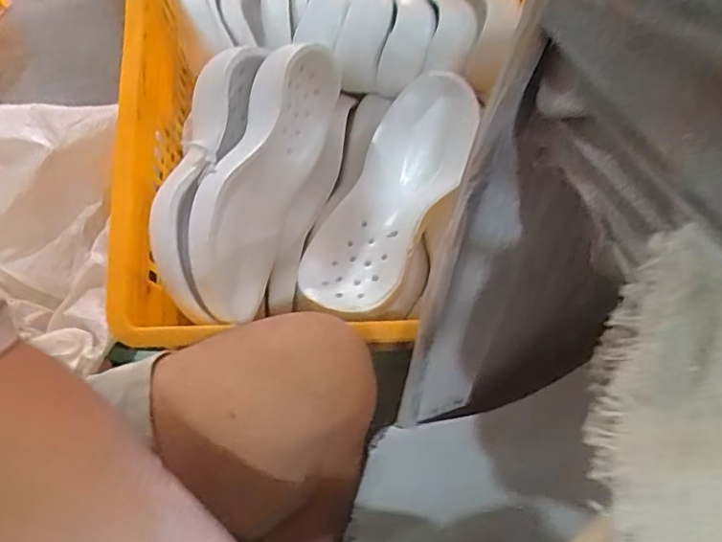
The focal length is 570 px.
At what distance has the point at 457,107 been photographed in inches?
26.01

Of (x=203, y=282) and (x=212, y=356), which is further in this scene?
(x=203, y=282)

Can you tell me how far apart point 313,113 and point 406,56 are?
219 millimetres

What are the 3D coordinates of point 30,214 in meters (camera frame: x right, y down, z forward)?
(-0.590, -0.100, 1.021)

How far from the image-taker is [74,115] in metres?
1.068

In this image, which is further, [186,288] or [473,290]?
[186,288]

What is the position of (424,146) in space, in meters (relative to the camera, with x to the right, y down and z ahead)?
(0.075, -0.146, 0.676)

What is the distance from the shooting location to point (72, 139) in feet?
3.442

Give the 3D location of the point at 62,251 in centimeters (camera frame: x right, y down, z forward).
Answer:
(-53.8, -3.5, 103.3)

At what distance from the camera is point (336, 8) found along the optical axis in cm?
70.0

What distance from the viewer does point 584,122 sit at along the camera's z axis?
154 millimetres

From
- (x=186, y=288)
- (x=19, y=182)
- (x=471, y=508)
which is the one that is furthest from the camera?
(x=19, y=182)

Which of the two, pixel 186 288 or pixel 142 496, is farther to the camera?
pixel 186 288

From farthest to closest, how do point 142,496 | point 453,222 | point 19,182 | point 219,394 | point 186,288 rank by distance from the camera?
point 19,182 → point 186,288 → point 219,394 → point 142,496 → point 453,222

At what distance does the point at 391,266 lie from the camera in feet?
2.011

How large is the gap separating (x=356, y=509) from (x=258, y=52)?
496 millimetres

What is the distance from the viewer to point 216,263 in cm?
58.0

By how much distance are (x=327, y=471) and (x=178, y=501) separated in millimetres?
140

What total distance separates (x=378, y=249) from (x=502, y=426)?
0.956 ft

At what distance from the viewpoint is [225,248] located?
0.585 meters

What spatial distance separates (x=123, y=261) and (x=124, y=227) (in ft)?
0.113

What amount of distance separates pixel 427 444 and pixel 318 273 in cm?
28.9

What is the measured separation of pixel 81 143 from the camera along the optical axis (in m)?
1.045
